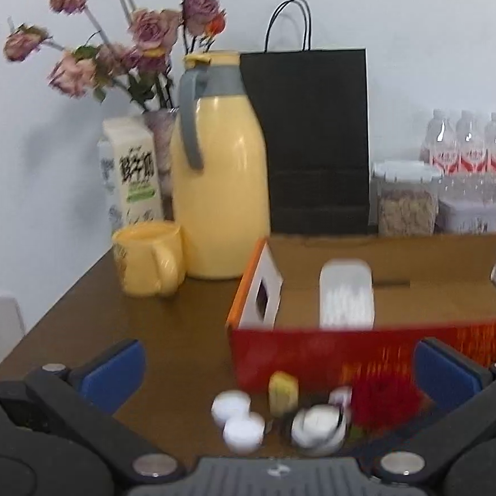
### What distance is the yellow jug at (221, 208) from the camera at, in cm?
56.1

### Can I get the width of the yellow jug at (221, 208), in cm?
13.0

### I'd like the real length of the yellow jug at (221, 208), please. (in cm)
31.1

